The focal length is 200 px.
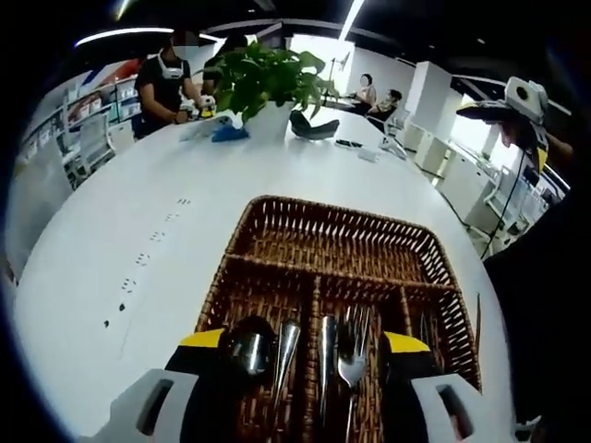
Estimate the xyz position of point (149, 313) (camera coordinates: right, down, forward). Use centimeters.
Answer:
(-16.6, 8.0, 14.5)

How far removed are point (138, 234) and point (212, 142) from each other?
1.251 feet

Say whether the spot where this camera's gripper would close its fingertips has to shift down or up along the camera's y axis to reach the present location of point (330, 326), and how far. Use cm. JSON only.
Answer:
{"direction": "down", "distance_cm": 3.1}

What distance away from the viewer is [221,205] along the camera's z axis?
0.279m

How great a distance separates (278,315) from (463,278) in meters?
0.321

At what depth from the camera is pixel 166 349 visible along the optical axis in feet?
0.419

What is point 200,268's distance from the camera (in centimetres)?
20.1

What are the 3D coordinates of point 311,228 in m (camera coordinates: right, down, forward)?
(0.008, -0.012, 0.261)

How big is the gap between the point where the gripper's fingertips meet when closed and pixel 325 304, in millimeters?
75

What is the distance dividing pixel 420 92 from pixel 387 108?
161.6cm

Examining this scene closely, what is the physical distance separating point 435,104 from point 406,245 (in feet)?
14.029

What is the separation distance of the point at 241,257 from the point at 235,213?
123 mm

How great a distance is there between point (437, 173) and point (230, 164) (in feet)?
12.107

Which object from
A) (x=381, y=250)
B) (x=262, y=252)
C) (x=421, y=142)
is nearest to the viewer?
(x=262, y=252)

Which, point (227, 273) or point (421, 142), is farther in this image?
point (421, 142)

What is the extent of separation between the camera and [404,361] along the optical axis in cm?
6.8

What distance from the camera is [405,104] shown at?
3163 mm

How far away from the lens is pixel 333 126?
0.541 m

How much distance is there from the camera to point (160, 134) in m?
0.557

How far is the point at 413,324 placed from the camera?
18.6cm

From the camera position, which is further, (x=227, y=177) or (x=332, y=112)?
(x=332, y=112)

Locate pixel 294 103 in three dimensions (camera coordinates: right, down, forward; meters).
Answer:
(-0.032, -0.374, 0.450)

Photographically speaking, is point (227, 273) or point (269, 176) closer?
point (227, 273)

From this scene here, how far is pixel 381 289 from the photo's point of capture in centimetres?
18.3

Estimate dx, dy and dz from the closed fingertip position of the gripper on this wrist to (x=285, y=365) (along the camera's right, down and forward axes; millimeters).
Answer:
(-14, 58, 14)

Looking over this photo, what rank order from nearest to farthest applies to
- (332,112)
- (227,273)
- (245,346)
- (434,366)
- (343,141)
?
(434,366)
(245,346)
(227,273)
(343,141)
(332,112)

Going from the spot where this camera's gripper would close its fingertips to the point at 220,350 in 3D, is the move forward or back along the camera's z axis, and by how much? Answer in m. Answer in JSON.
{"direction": "back", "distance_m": 0.046}
